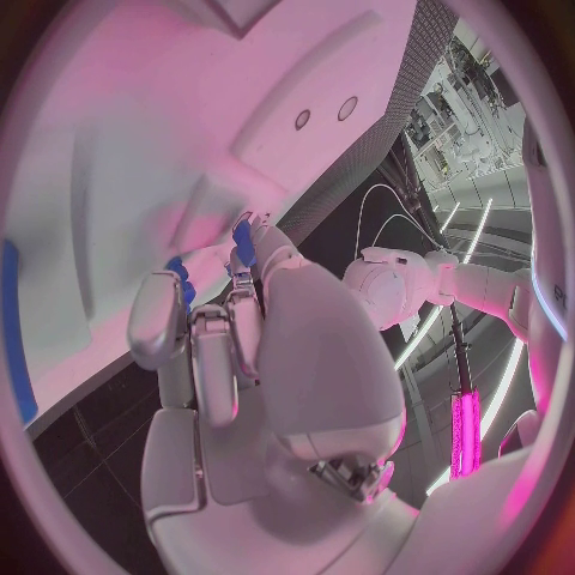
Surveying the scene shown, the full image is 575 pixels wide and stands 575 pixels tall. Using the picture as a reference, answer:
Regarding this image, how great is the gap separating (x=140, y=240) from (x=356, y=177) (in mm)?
473

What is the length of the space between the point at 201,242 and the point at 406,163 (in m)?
0.733

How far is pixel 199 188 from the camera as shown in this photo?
0.081 metres

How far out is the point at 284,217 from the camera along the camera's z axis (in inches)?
9.92

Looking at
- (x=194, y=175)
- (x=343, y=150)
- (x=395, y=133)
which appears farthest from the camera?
(x=395, y=133)

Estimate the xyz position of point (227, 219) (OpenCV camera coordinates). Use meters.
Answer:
(-0.045, -0.045, 0.124)

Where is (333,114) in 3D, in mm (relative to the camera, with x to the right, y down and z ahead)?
(39, -105, 92)

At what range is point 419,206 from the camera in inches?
18.72

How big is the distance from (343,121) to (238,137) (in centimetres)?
10.0

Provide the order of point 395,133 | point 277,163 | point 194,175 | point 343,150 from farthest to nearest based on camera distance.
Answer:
point 395,133 > point 343,150 > point 277,163 > point 194,175

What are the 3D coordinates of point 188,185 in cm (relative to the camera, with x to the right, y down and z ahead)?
(-5.1, -4.5, 7.4)

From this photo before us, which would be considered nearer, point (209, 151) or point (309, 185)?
point (209, 151)

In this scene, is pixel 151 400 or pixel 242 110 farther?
pixel 151 400

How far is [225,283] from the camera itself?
0.307m

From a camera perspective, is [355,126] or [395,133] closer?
[355,126]

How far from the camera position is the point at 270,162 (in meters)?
0.101

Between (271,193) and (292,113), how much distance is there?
0.076m

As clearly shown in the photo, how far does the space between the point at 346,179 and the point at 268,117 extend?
325 mm

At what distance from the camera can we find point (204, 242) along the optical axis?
124 mm

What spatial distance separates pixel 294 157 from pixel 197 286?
0.174m

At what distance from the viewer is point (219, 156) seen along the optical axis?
7.4 centimetres

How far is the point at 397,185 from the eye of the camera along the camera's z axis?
50.5cm

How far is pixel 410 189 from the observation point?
483 mm
